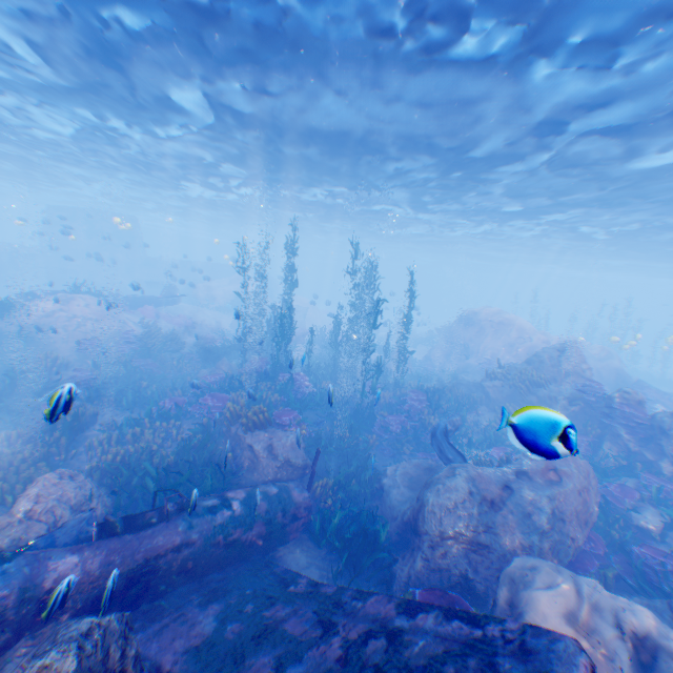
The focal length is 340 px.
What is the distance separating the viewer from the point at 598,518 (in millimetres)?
10289

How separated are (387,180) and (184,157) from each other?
1286 cm

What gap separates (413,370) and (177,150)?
74.1ft

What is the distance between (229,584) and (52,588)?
2732 mm

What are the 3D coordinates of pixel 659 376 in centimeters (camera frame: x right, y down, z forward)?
(3216, 403, 3347)

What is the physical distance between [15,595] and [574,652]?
6.86 meters

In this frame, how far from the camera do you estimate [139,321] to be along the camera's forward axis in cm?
2281

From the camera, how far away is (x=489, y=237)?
1393 inches

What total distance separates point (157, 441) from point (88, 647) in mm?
8608

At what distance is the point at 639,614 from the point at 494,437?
932cm

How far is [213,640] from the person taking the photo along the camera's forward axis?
193 inches

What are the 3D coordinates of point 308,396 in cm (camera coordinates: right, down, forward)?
(-124, 268, 1491)

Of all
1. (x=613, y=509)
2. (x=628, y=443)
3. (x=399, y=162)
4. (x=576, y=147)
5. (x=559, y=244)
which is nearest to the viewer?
(x=613, y=509)

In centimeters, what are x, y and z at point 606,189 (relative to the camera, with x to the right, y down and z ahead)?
(1438, -782, 1794)

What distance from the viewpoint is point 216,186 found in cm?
2800

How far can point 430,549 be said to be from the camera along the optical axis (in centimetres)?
726

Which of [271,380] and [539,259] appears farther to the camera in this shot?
[539,259]

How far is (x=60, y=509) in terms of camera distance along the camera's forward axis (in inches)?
263

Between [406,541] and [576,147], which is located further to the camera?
[576,147]

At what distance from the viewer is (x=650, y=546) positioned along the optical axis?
8352mm

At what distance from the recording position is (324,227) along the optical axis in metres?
42.7

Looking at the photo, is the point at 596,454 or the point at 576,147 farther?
the point at 576,147

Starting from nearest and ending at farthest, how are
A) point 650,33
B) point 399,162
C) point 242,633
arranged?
point 242,633 < point 650,33 < point 399,162
